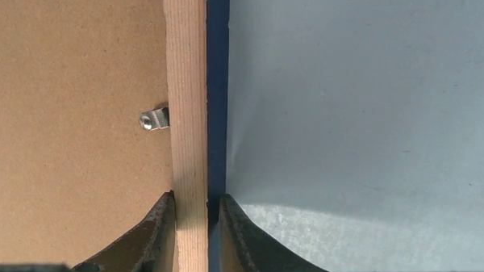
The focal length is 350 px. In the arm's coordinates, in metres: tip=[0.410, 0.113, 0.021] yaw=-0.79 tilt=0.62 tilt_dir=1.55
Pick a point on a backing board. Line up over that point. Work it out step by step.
Backing board: at (17, 87)
Going straight down, the gripper lands at: (196, 199)
Offset right in the picture: about -0.106 m
Offset up in the picture: about 0.036 m
Picture right, in the arm's axes = (cos(yaw), sin(yaw)) = (cos(-0.79), sin(-0.79)) = (0.704, -0.710)
Picture up, in the arm's axes = (-sin(yaw), cos(yaw)) = (0.710, 0.704)
Move = offset right * picture right + offset up * picture up = -0.106 * (0.704, -0.710) + 0.036 * (0.710, 0.704) = (-0.049, 0.101) m
Goal = tip + move = (0.410, 0.113) + (-0.049, 0.101) = (0.361, 0.214) m
Length of the move = sqrt((-0.049)^2 + 0.101^2) = 0.112 m
Lined up before moving (within 0.02 m)? 0.112 >= 0.02, so no
